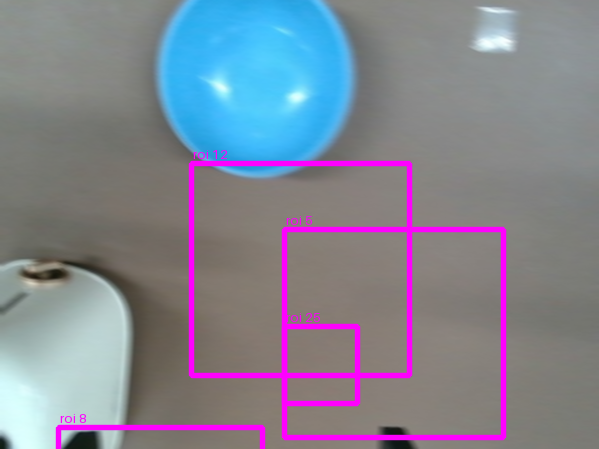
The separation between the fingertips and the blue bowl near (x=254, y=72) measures 0.294 metres.
